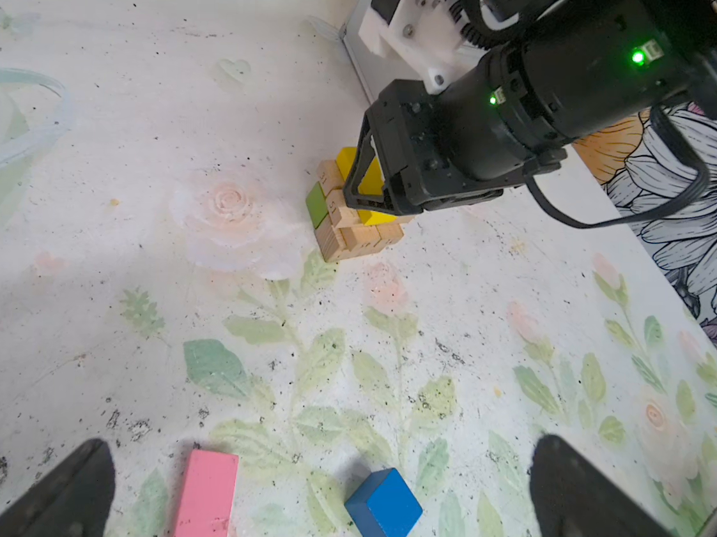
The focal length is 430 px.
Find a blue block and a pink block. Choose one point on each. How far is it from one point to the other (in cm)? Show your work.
Blue block: at (385, 511), depth ≈ 26.1 cm
Pink block: at (206, 503), depth ≈ 24.0 cm
Gap in the image plane ≈ 10.4 cm
Depth gap = 26.1 - 24.0 = 2.1 cm
Total distance = √(gap in the image plane² + depth gap²) = √(10.4² + 2.1²) = 10.6 cm
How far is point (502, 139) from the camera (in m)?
0.21
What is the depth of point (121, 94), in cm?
37.3
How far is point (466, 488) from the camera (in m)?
0.32
